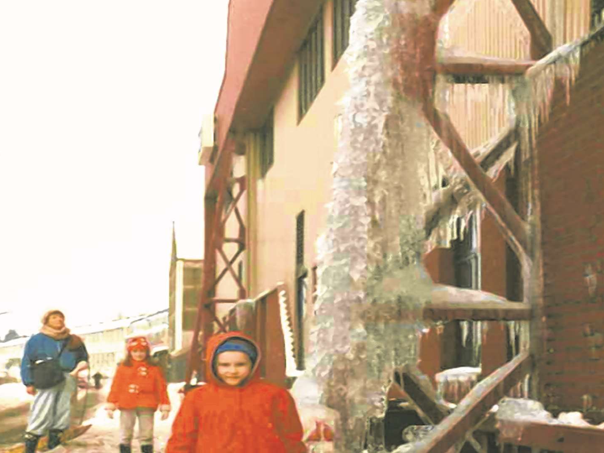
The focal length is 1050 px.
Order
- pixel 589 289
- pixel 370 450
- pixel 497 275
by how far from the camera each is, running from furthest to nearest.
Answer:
pixel 497 275, pixel 370 450, pixel 589 289

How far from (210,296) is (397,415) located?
13.3 m

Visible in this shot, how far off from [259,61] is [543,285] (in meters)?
10.7

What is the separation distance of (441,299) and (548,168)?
3.08 ft

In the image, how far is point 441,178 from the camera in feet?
20.0

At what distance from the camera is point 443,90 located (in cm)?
562

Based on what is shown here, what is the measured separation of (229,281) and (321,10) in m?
8.81

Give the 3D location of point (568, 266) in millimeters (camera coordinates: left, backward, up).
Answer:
(-1350, -5314, -203)

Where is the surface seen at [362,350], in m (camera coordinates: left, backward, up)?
(-0.31, -5.41, -0.64)

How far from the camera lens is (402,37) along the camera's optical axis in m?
5.53

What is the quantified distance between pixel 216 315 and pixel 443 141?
15344 mm

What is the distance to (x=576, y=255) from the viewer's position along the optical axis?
17.1ft

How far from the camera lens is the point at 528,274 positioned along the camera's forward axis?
567 cm

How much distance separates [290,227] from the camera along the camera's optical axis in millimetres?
15143

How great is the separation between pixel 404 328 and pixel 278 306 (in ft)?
34.5

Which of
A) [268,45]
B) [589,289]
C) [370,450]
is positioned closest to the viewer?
[589,289]

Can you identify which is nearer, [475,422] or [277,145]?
[475,422]

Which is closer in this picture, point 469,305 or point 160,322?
point 469,305

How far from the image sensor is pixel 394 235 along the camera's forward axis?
5.58 metres

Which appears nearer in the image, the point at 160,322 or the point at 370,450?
the point at 370,450

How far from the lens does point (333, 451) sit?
5.60m

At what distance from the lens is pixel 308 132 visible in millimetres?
14000

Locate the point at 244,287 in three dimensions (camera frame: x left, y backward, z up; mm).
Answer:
(1036, -19044, -1112)
